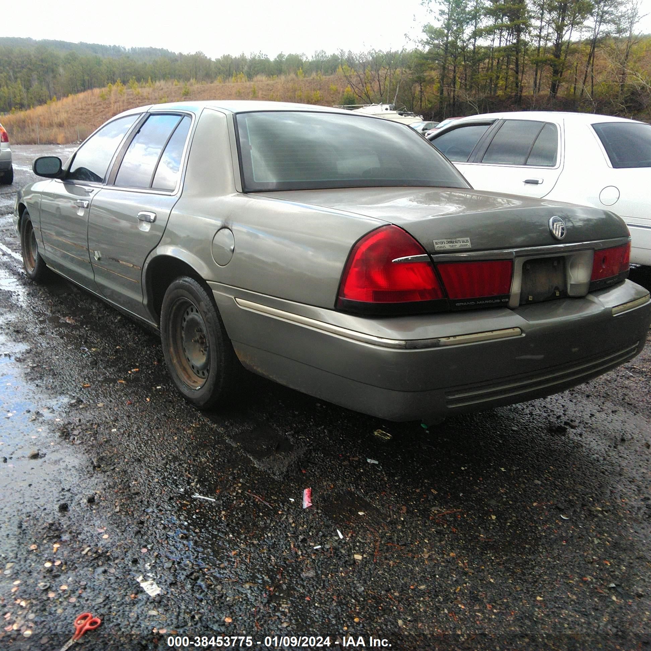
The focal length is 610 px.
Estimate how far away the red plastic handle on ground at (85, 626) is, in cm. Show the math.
Edges: (72, 637), (101, 619)
Physical size ~ 10.3 cm
Size in the image = sqrt((101 - 72)**2 + (637 - 619)**2) = 34 px
Depth = focal length * physical size / size in the image = 610 * 10.3 / 34 = 184.8 cm
